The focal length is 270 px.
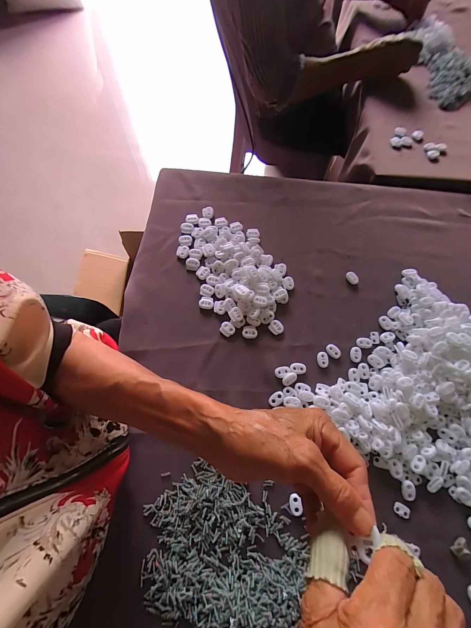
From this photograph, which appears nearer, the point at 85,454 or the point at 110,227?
the point at 85,454

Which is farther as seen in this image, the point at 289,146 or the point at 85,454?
the point at 289,146

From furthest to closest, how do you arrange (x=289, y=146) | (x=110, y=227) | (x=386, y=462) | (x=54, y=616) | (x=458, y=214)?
1. (x=110, y=227)
2. (x=289, y=146)
3. (x=458, y=214)
4. (x=386, y=462)
5. (x=54, y=616)

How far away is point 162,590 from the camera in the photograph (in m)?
0.293

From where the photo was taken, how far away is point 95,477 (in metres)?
0.286

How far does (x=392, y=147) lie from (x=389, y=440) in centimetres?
51.4

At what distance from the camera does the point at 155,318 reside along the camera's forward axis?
409mm

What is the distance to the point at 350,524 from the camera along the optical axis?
164 mm

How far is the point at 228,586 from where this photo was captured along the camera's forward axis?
291 millimetres

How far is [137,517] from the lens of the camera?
12.53 inches

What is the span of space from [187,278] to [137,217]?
887 millimetres

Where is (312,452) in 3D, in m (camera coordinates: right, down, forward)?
(0.050, 0.090, 0.174)

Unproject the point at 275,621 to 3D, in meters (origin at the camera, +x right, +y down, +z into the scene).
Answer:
(0.042, 0.322, 0.278)

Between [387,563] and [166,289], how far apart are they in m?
0.382

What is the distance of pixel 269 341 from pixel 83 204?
1.178 m

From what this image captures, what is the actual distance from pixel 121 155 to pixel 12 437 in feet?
3.894

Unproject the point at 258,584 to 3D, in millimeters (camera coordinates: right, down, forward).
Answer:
(26, 298, 294)

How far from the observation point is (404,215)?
47.8 centimetres

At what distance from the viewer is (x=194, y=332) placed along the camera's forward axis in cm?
40.2

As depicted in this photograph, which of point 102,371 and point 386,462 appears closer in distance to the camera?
point 102,371

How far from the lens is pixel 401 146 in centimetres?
51.9

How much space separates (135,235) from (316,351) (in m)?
0.556

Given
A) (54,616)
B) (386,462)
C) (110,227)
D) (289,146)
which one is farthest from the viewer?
(110,227)
